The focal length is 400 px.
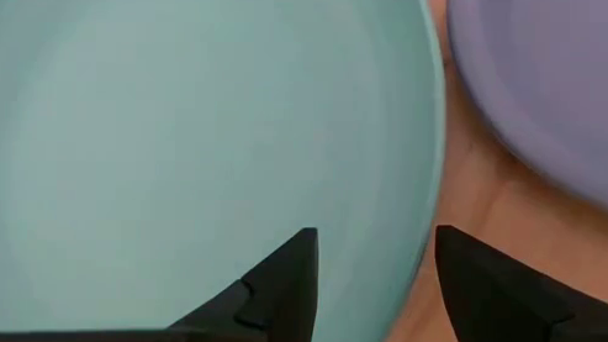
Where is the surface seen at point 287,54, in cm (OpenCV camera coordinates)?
(-0.6, -4.4, 15.2)

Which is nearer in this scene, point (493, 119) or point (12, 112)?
point (493, 119)

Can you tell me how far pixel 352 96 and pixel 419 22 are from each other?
3.4 centimetres

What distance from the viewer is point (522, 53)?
13.0 cm

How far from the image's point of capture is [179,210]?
162 millimetres

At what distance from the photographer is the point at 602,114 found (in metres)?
0.12

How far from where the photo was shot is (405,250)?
12.1 cm

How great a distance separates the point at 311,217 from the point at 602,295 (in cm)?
9.6

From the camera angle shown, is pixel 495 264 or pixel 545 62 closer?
pixel 495 264

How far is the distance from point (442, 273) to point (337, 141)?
2.42 inches

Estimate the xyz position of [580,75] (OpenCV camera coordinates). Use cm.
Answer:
(9.1, -3.1, 12.4)

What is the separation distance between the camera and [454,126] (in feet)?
0.46

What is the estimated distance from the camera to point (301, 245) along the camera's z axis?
0.306ft

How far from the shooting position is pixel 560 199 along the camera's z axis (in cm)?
12.3

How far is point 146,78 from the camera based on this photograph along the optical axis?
0.569 ft

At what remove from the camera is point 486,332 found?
75 millimetres

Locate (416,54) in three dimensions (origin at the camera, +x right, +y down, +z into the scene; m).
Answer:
(0.036, -0.037, 0.124)

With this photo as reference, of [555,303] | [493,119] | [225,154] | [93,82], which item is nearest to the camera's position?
[555,303]

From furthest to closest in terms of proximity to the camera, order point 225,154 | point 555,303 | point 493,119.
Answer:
point 225,154
point 493,119
point 555,303

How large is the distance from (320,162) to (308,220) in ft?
0.07

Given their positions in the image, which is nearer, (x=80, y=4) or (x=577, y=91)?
(x=577, y=91)

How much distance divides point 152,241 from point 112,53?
0.08 metres

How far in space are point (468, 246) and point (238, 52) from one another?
0.12 metres
